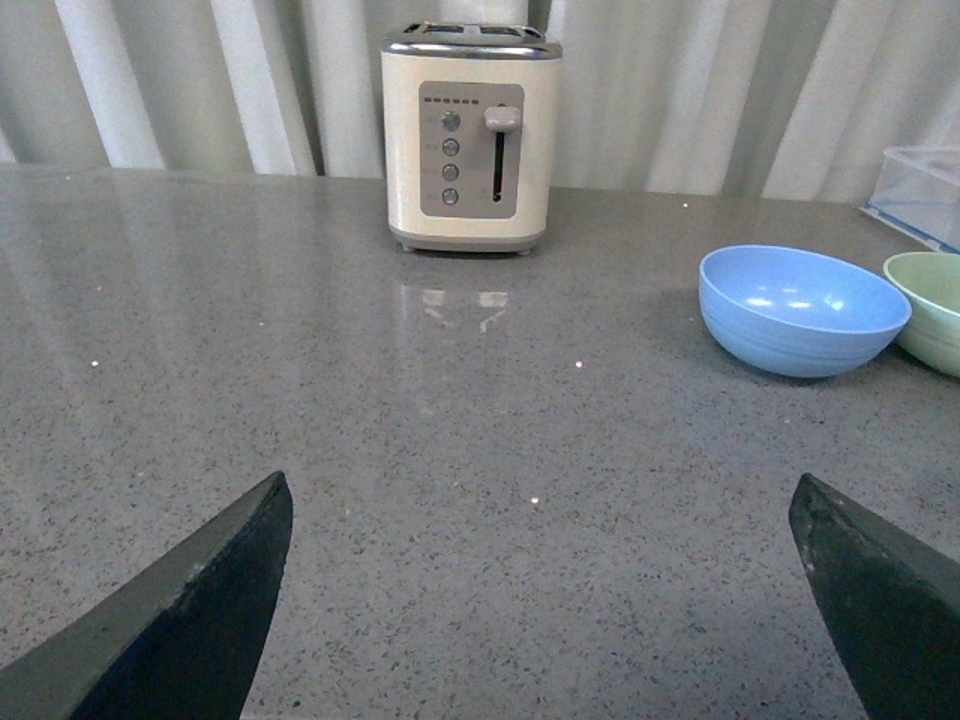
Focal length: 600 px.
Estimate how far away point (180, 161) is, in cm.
81.1
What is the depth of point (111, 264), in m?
0.537
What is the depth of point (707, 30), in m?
0.656
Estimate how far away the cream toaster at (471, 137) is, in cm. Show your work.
Actual size ~ 14.2 cm
Edge pixels: (386, 135), (554, 139)
Apparent size = sqrt((554 - 386)**2 + (139 - 135)**2) = 168 px
Depth = focal length * actual size / apparent size = 600 * 14.2 / 168 = 50.7 cm
